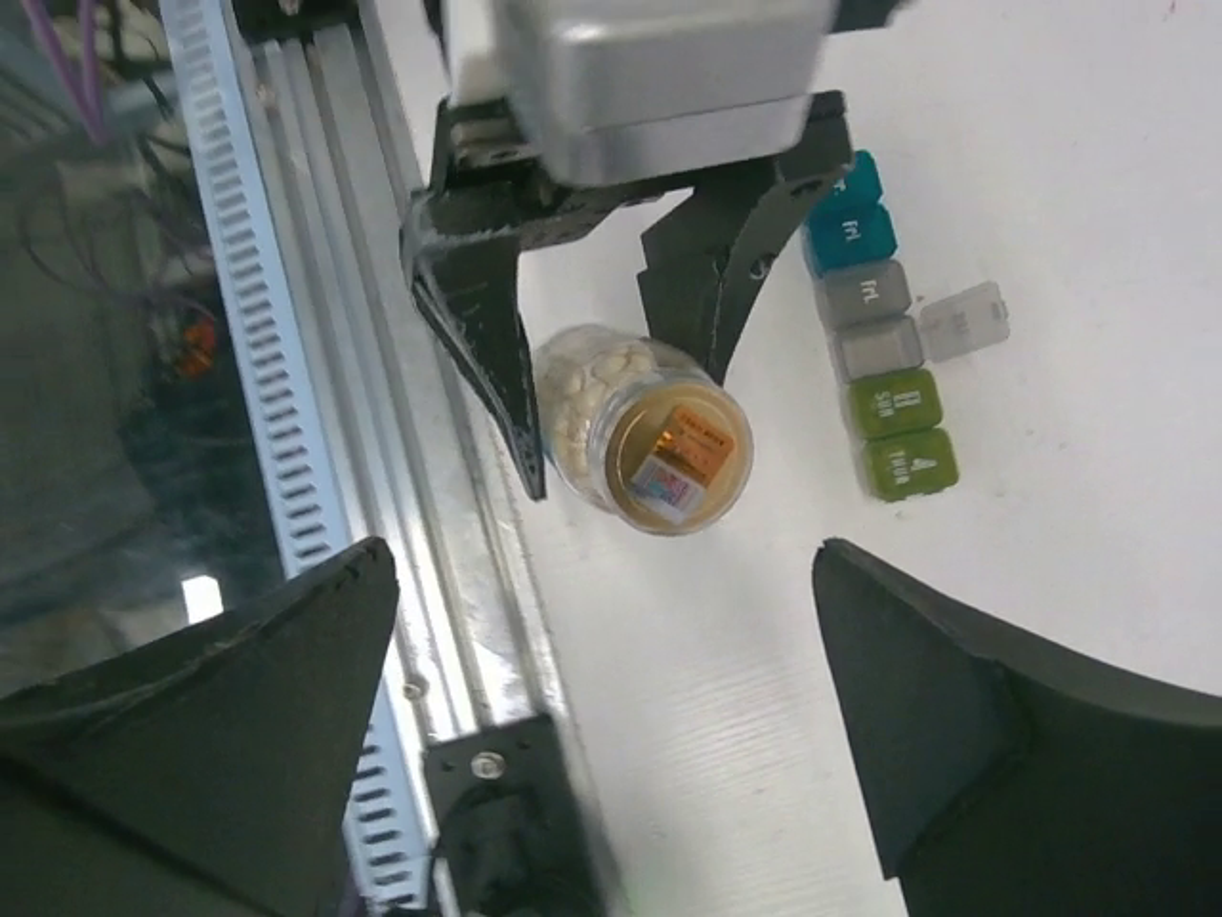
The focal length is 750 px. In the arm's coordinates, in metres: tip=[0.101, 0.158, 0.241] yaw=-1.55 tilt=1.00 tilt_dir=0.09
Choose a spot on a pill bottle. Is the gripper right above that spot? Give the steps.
Pill bottle: at (646, 438)
Where the gripper would land: (659, 551)
Gap right in the image: about 0.007 m
Gap up in the image: about 0.027 m
Image right, in the arm's axes = (cos(yaw), sin(yaw)) = (cos(-1.55), sin(-1.55)) = (0.021, -1.000)
Image up, in the arm's axes = (-sin(yaw), cos(yaw)) = (1.000, 0.021)
Move = gap right * image right + gap up * image up = 0.007 * (0.021, -1.000) + 0.027 * (1.000, 0.021) = (0.027, -0.006) m
New position = tip + move = (0.101, 0.158) + (0.027, -0.006) = (0.128, 0.152) m
Length of the move = sqrt(0.027^2 + (-0.006)^2) = 0.028 m
Lined up (within 0.02 m)? 0.028 >= 0.02, so no
